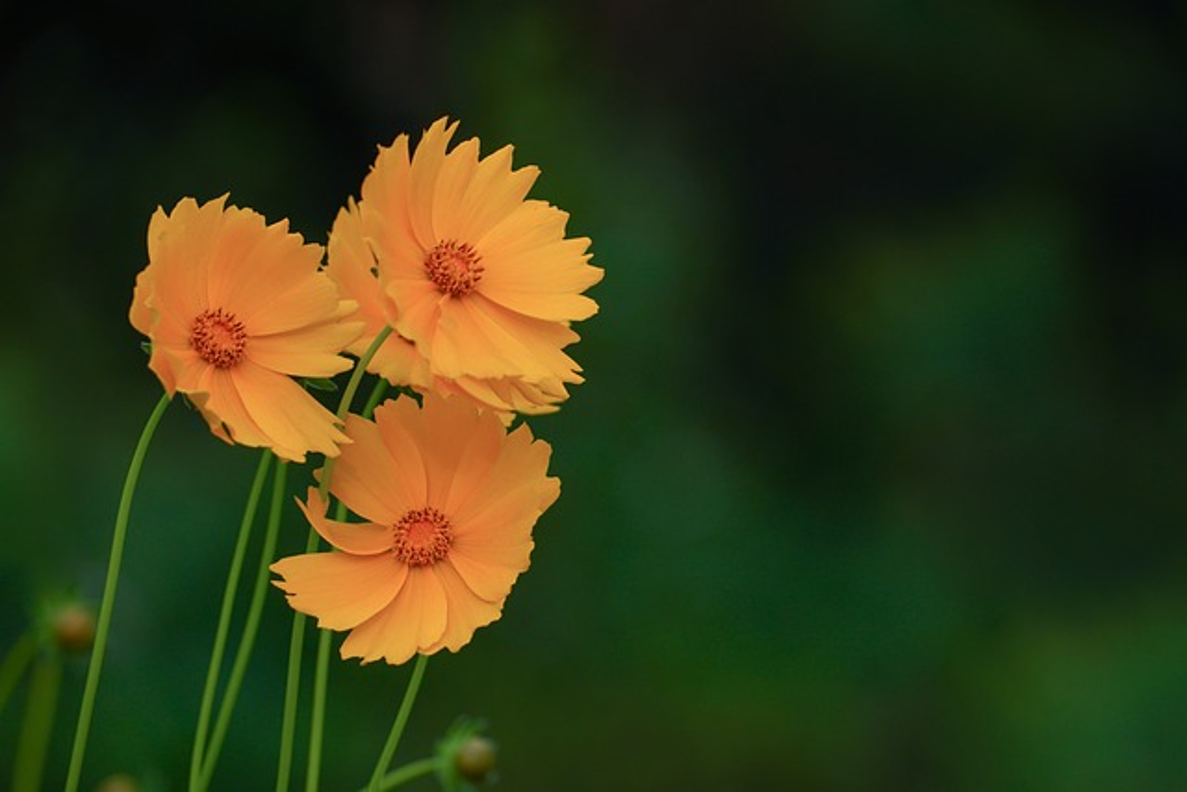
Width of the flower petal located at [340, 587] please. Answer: 14 mm
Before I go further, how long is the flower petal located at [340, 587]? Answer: 24 mm
